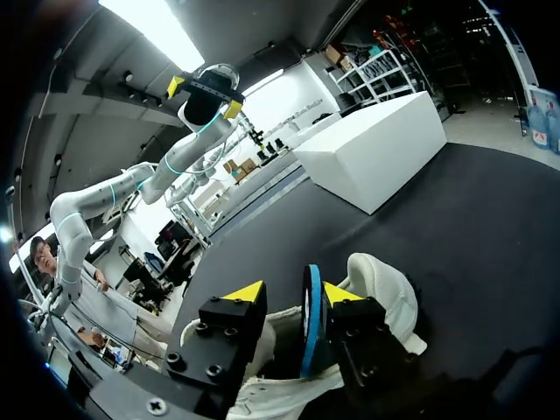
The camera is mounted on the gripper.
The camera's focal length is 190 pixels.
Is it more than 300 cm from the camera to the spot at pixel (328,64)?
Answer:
yes
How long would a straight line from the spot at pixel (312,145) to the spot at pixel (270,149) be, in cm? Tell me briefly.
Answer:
Around 344.6 cm, point to point.
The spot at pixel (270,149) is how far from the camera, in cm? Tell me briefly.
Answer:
I'd estimate 363.4 cm.
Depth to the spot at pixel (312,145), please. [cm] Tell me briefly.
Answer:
Roughly 44.5 cm.
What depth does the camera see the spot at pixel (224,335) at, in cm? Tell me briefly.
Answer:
Estimated at 6.4 cm.
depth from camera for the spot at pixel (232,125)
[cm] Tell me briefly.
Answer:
I'd say 47.5 cm.
